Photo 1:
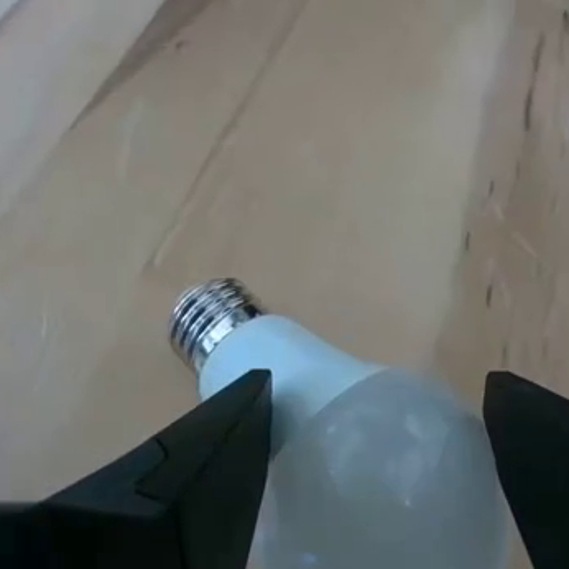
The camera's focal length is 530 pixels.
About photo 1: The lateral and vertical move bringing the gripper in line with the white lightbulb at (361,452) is 0.5 cm left and 0.7 cm down.
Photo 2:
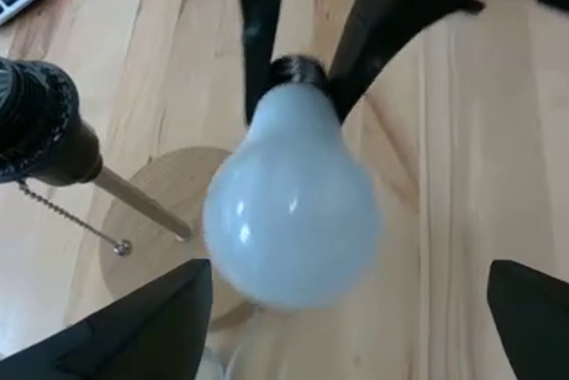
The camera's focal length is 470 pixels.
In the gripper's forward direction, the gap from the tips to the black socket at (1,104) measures 7.3 cm.
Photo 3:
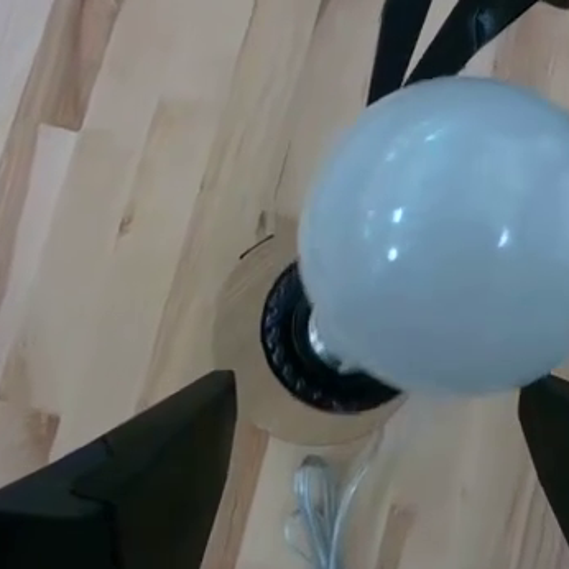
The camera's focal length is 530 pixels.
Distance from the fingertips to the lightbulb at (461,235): 4.2 cm.
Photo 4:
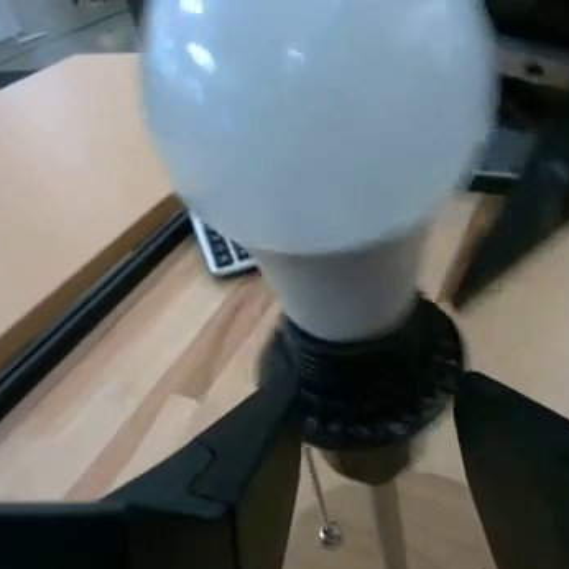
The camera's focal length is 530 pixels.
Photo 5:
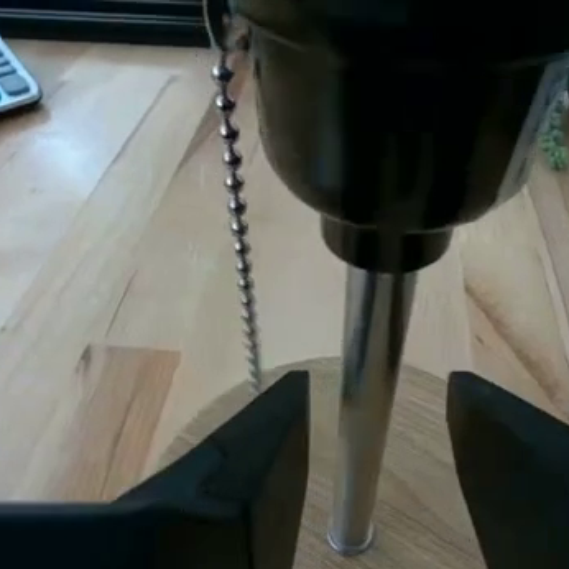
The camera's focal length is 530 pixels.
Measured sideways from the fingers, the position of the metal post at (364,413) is 0.3 cm left.
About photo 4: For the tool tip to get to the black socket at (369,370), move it 0.3 cm left, 0.7 cm up and 0.3 cm back.
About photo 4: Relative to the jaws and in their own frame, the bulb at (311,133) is 1.3 cm left, 5.2 cm up and 2.5 cm back.
